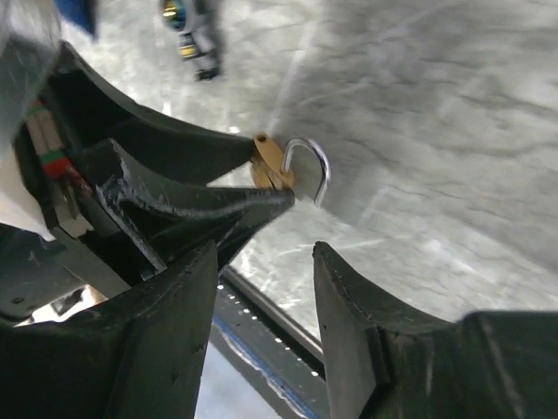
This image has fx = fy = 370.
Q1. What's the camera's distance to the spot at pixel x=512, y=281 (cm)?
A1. Approx. 15.2 cm

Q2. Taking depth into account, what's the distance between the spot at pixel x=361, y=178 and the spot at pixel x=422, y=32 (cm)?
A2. Approx. 7.2 cm

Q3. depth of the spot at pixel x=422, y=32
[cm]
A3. Approx. 13.7 cm

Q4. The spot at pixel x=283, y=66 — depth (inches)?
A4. Approx. 7.6 in

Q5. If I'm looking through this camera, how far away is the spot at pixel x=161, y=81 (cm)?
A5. Approx. 28.9 cm

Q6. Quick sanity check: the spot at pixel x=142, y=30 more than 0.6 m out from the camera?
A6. No

